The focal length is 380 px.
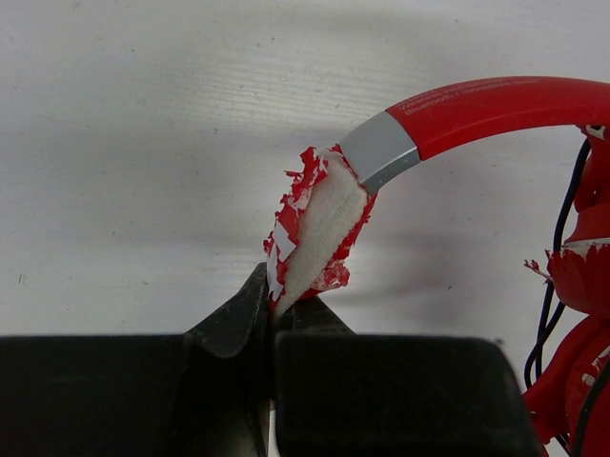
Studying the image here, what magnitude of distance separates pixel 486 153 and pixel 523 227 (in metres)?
0.063

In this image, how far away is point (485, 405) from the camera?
31mm

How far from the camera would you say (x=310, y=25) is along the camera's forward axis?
0.205 metres

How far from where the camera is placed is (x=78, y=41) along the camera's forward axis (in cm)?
18.8

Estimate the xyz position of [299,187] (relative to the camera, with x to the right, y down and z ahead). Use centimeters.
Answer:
(0.0, -1.1, 9.0)

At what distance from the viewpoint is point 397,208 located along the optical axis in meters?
0.242

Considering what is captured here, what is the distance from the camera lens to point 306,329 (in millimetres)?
84

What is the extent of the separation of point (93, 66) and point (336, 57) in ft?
0.428

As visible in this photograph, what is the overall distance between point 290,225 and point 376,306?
0.183 metres

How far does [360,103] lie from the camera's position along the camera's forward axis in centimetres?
22.1

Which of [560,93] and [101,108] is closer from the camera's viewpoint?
[560,93]

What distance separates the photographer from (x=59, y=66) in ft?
0.622

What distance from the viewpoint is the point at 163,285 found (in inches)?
8.96

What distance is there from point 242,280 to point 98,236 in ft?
0.286

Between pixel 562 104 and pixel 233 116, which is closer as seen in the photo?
pixel 562 104

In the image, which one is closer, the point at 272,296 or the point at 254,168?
the point at 272,296

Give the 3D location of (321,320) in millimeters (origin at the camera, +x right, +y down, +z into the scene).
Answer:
(6, 21, 90)

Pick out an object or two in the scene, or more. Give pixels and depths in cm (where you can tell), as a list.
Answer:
- grey metal band [379,153]
- headband [477,105]: 8.4 cm
